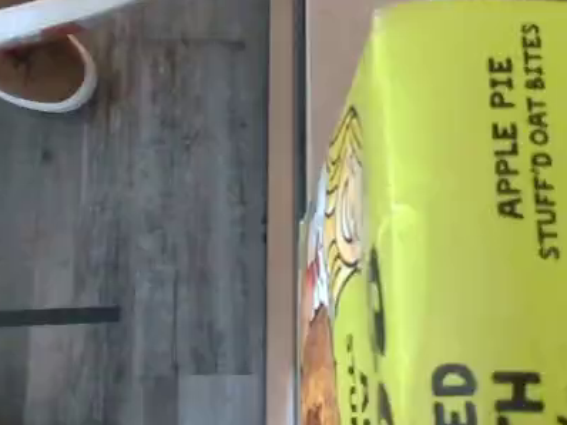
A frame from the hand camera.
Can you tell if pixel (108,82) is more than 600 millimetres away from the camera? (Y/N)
Y
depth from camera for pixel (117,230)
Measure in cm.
104.7 centimetres
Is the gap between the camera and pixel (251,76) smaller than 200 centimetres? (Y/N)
Y
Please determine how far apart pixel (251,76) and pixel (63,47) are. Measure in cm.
23.6 centimetres
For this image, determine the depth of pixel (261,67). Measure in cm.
111.6 centimetres
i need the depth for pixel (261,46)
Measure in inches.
44.2 inches
